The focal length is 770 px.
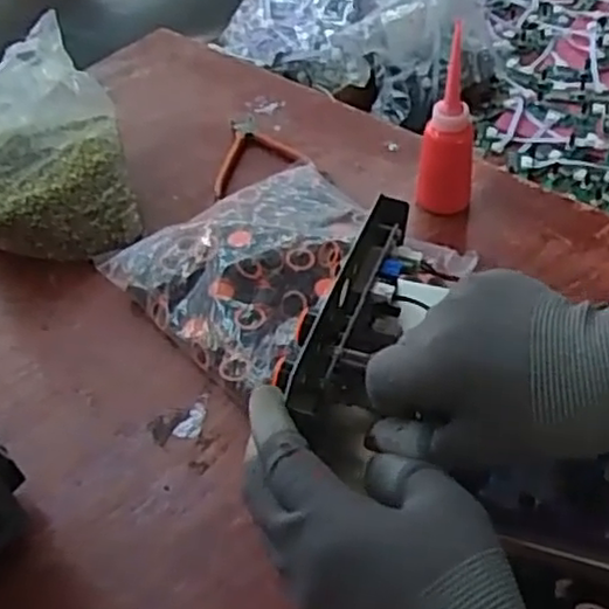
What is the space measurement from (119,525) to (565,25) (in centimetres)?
92.4

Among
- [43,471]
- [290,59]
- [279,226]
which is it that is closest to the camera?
[43,471]

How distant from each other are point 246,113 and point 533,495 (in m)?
0.586

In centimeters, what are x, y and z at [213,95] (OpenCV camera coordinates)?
(-9.8, -22.6, 83.5)

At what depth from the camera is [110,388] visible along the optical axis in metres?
0.578

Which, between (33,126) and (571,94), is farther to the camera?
(571,94)

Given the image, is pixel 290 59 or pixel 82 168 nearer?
pixel 82 168

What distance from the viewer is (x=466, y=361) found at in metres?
0.291

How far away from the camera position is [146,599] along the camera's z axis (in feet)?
1.502

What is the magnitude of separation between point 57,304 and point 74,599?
0.832 feet

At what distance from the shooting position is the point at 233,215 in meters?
0.623

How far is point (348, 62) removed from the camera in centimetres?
94.7

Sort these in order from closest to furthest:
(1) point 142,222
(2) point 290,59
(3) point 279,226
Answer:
(3) point 279,226 → (1) point 142,222 → (2) point 290,59

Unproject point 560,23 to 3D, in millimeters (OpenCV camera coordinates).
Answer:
(362, -397, 1075)

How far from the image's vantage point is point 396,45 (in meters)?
0.904

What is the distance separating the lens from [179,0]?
44.28 inches

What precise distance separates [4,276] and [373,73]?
0.516 m

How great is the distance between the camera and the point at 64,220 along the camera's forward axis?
652mm

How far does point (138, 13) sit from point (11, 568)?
2.875 feet

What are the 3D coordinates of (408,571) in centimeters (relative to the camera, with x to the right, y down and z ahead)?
(3.6, 9.3, 26.5)

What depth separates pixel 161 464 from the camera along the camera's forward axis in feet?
1.732

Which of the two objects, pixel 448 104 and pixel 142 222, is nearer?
pixel 448 104

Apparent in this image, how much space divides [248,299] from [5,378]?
0.195 m
